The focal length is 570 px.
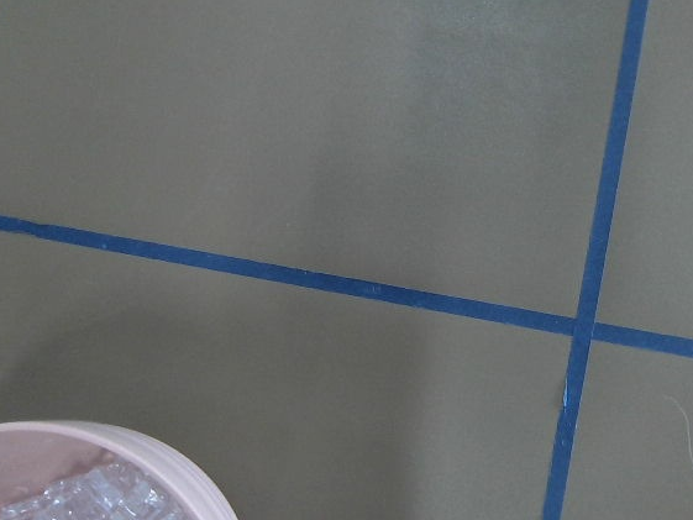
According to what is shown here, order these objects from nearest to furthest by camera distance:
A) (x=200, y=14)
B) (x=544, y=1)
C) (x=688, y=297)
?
(x=688, y=297) < (x=544, y=1) < (x=200, y=14)

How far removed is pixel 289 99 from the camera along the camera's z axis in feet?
1.143

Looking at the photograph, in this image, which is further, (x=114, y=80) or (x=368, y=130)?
(x=114, y=80)

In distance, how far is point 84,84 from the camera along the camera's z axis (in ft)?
1.205

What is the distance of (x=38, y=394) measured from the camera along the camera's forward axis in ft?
1.178

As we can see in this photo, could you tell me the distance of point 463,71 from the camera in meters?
0.335

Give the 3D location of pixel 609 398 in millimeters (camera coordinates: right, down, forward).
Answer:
(147, 77, 313)

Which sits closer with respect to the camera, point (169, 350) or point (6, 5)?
point (169, 350)

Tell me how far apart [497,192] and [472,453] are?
0.151 meters

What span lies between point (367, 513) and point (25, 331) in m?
0.238

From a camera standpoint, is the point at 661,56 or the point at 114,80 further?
the point at 114,80

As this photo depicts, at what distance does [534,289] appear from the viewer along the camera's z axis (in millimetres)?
322

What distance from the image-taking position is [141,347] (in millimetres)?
352

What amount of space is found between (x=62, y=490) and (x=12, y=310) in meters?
0.118

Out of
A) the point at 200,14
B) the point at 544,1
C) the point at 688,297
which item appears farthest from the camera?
the point at 200,14

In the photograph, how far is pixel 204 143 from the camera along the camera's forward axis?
1.161ft

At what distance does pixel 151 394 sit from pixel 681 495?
308 millimetres

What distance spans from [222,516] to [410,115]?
237 mm

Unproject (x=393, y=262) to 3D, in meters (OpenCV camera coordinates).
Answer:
(0.028, 0.001, 0.334)

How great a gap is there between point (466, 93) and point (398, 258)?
0.105 m

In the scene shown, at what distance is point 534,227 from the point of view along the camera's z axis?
32.4cm

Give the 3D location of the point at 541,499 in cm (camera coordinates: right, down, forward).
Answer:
(10.9, 13.4, 31.5)

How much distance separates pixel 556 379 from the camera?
1.042 ft
